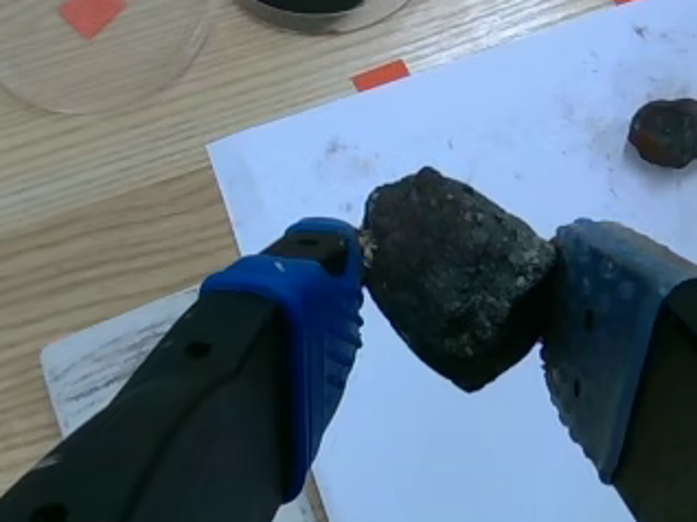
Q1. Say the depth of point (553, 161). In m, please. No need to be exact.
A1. 0.29 metres

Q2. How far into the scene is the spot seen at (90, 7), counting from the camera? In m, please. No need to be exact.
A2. 0.33 metres

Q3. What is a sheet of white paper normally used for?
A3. Writing, drawing or printing on

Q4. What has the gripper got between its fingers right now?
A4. The gripper is holding a dark, rough rock.

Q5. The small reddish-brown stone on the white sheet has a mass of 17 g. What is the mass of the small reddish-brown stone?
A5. The small reddish-brown stone has a mass of 17 g.

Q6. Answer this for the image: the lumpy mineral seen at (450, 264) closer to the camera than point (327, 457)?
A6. yes

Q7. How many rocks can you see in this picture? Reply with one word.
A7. Two

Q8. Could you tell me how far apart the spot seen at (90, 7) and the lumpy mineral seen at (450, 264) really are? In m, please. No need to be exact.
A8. 0.24 metres

